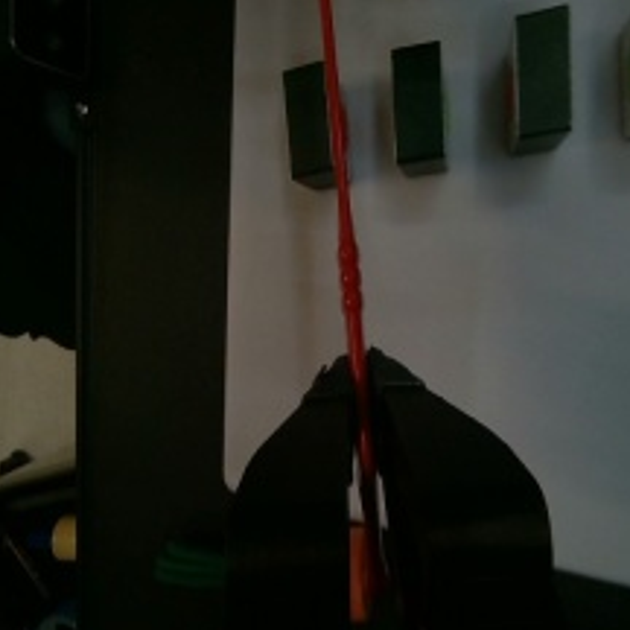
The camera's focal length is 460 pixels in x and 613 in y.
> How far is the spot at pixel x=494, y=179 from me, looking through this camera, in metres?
0.219m
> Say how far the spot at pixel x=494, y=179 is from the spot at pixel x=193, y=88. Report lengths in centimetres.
17.3cm
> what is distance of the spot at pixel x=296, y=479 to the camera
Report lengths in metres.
0.080m
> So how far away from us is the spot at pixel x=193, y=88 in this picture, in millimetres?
271mm
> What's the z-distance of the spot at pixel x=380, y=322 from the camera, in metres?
0.243m
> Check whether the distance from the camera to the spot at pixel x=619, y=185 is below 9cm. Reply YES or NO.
NO
